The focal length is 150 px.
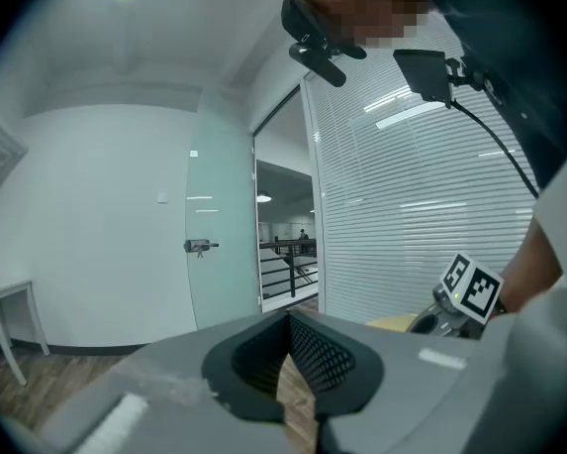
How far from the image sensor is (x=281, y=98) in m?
1.15

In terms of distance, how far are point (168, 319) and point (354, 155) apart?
1.93 metres

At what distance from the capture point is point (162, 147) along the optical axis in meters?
1.12

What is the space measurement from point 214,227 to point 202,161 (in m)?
0.47

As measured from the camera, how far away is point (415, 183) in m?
0.51

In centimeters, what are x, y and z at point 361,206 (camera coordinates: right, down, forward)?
(39.5, -10.4, 70.6)

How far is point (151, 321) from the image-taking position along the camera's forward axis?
93.4cm

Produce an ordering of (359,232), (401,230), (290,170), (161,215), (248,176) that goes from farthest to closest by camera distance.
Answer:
(290,170) > (248,176) > (161,215) > (359,232) > (401,230)

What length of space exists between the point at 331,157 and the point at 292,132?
1.91 metres

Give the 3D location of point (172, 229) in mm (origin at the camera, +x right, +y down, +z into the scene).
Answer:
(-1002, 16, 1166)

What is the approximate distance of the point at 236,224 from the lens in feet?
4.08

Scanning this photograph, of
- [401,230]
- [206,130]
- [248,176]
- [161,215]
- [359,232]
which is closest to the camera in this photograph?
[401,230]

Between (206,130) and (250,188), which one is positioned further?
(250,188)

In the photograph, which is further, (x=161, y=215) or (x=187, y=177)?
(x=161, y=215)

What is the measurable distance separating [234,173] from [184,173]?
0.52 metres

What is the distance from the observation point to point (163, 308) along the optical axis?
3.366 feet

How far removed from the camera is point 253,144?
5.361 ft

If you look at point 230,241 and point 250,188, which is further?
point 250,188

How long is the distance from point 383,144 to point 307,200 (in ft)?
10.32

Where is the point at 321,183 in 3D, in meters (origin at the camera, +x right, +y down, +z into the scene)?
(0.230, -0.264, 0.882)

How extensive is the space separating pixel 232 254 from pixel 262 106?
5.213 feet

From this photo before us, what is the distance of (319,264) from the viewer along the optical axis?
89.5cm

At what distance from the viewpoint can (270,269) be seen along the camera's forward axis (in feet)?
6.85
